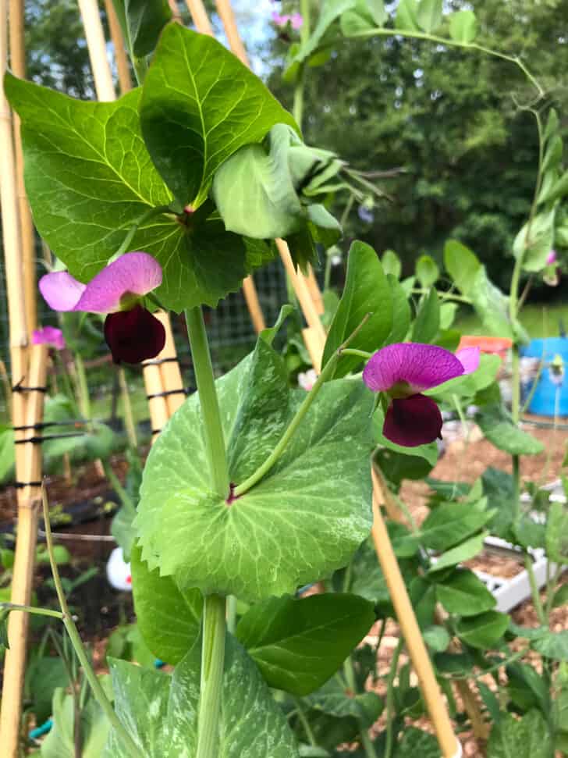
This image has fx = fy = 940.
Prompt: How much distance separates the camera from the purple pea flower at (115, 304)? Answer in cm.
Response: About 26 cm.

Prompt: the purple pea flower at (115, 304) broader than 2 cm
Write 1 for yes and 0 for no.
Response: 1

Prompt: i need the depth for the green pea leaf at (115, 196)
Answer in cm.
Response: About 28 cm.

Prompt: Between the purple pea flower at (115, 304) and the magenta flower petal at (410, 368), how far is it? Answer in cm.
Response: About 9 cm.

